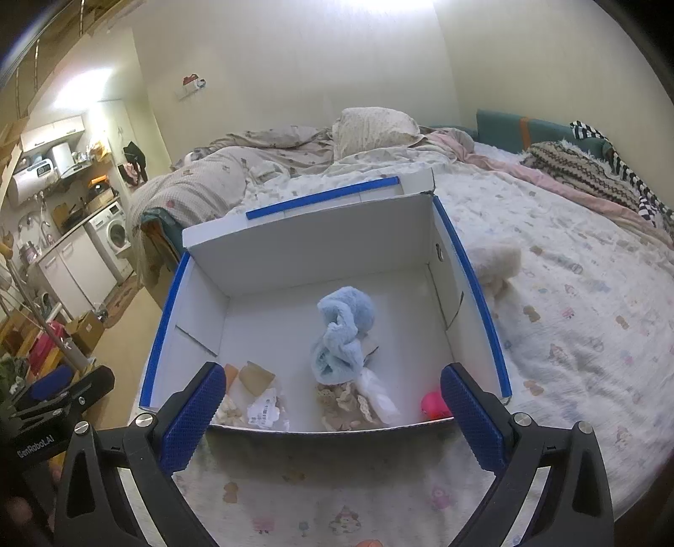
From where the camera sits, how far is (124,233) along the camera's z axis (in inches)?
87.85

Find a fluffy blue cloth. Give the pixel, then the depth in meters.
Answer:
[343, 333], 0.209 meters

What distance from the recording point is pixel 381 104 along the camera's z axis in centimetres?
136.1

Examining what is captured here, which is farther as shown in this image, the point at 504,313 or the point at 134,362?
the point at 134,362

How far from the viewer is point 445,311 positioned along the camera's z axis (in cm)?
29.9

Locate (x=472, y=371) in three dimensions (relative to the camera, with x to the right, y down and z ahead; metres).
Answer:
(0.132, 0.078, 0.217)

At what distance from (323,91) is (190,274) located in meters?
1.59

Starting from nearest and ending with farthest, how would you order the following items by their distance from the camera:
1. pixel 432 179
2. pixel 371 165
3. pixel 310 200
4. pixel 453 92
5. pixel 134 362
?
1. pixel 432 179
2. pixel 310 200
3. pixel 371 165
4. pixel 134 362
5. pixel 453 92

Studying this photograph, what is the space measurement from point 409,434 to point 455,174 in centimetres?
86.0

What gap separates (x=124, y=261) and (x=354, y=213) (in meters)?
3.07

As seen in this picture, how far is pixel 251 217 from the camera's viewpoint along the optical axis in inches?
21.11

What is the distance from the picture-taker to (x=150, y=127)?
7.961 feet

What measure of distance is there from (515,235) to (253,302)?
0.52 m

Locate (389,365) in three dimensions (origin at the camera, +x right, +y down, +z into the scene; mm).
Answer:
(62, 86, 288)

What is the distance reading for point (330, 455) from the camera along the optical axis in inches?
9.14

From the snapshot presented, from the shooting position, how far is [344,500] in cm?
19.0

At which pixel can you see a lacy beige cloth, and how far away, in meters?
(343, 404), 0.254 meters

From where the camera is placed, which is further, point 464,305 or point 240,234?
point 240,234

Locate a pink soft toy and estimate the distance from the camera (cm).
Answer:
(434, 405), 22.7 cm

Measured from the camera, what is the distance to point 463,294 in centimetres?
23.4
